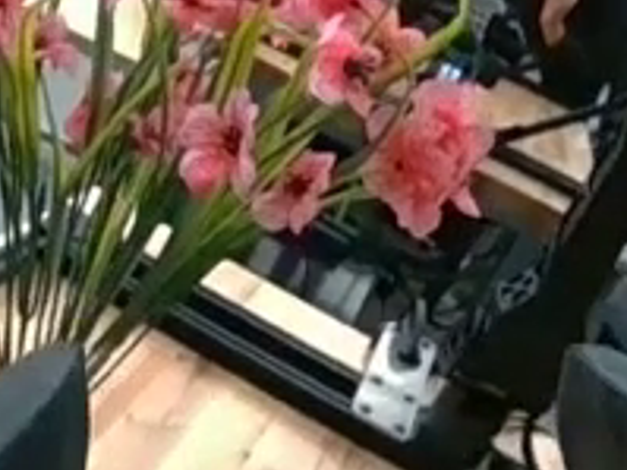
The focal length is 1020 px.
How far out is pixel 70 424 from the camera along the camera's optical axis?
0.09 meters

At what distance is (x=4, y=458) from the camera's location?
75 mm

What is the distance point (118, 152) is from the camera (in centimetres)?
41.5

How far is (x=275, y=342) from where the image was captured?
0.86 metres

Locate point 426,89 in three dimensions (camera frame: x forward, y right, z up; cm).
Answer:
(38.1, 4.1, 5.4)

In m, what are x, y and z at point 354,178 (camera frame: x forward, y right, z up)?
(0.376, 0.014, 0.021)

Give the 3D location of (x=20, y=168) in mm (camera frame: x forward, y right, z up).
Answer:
(412, -121, 27)

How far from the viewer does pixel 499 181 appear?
1714 millimetres

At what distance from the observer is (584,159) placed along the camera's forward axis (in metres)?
2.03

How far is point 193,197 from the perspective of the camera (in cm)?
35.2

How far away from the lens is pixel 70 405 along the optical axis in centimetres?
9.4

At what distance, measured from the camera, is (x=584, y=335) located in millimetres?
740
